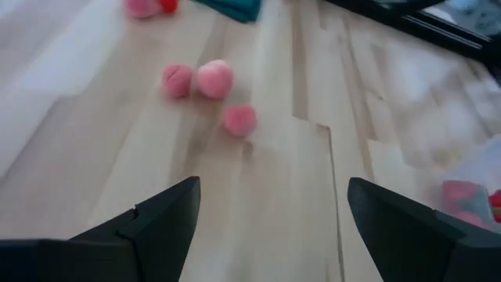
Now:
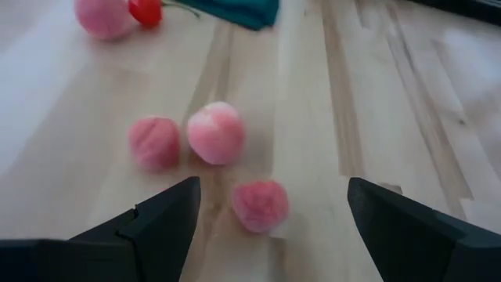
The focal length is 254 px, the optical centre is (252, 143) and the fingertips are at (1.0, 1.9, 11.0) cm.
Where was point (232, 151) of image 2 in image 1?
[224, 89]
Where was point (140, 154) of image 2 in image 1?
[167, 86]
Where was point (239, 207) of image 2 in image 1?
[227, 119]
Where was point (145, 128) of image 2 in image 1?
[173, 70]
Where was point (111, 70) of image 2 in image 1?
[143, 37]
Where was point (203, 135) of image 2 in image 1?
[208, 77]
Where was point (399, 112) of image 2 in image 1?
[337, 86]
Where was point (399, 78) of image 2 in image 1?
[342, 66]
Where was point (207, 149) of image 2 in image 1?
[209, 86]
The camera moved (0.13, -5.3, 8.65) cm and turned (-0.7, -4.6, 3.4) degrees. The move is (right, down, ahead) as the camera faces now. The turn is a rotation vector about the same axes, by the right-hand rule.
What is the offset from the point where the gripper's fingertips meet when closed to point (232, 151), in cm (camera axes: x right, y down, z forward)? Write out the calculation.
Match in image 1: (224, 89)
Lens distortion: small
Without the rotation = (224, 89) rotated by (0.7, 4.6, -3.4) degrees = (241, 87)
Shift in y = 87 − 151 = -64 px
Pixels from centre = 87 − 143 = -56 px
Depth = (focal length × move down − pixels from centre × move ahead) / shift = (254 × (-5.3) − (-56) × 8.65) / (-64) = (-1346.2 − (-484.4)) / (-64) = -861.8 / (-64) = 13.5 cm
Right of the camera = (x − centre x) × depth / focal length = (232 − 252) × 13.5 / 254 = -1.1 cm
Down from the camera = (y − centre y) × depth / focal length = (151 − 143) × 13.5 / 254 = 0.4 cm
From the fingertips = (right, down, depth) − fingertips = (-1.1, 0.4, 13.5) − (1.0, 1.9, 11.0) = (-2.1, -1.5, 2.5) cm
Is that point where the fingertips would close? no
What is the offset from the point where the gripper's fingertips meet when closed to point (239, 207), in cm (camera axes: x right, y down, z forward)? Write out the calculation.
Match in image 1: (227, 119)
Lens distortion: small
Without the rotation = (227, 119) rotated by (0.7, 4.6, -3.4) degrees = (246, 117)
Shift in y = 117 − 207 = -90 px
Pixels from centre = 117 − 143 = -26 px
Depth = (focal length × move down − pixels from centre × move ahead) / shift = (254 × (-5.3) − (-26) × 8.65) / (-90) = (-1346.2 − (-224.9)) / (-90) = -1121.3 / (-90) = 12.5 cm
Right of the camera = (x − centre x) × depth / focal length = (239 − 252) × 12.5 / 254 = -0.6 cm
Down from the camera = (y − centre y) × depth / focal length = (207 − 143) × 12.5 / 254 = 3.1 cm
From the fingertips = (right, down, depth) − fingertips = (-0.6, 3.1, 12.5) − (1.0, 1.9, 11.0) = (-1.6, 1.2, 1.5) cm
Is that point where the fingertips would close? maybe
